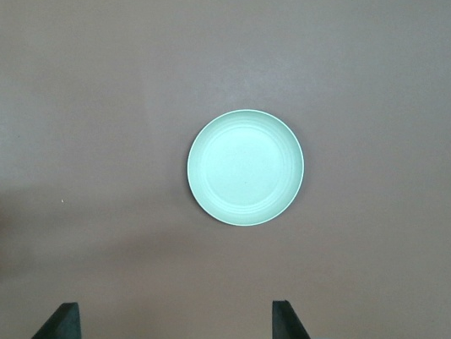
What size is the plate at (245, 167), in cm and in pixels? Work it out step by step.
Actual span ≈ 22.3 cm
Edge pixels: (187, 167), (303, 167)
Span in pixels = 303 − 187 = 116 px
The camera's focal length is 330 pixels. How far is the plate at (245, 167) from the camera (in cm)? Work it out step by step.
Distance = focal length × actual span ÷ span in pixels = 330 × 22.3 ÷ 116 = 63.4 cm
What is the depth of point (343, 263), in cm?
68.3
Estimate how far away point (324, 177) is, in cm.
65.4
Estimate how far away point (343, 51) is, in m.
0.616
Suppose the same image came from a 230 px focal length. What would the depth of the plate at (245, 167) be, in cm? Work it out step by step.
Distance = focal length × actual span ÷ span in pixels = 230 × 22.3 ÷ 116 = 44.2 cm
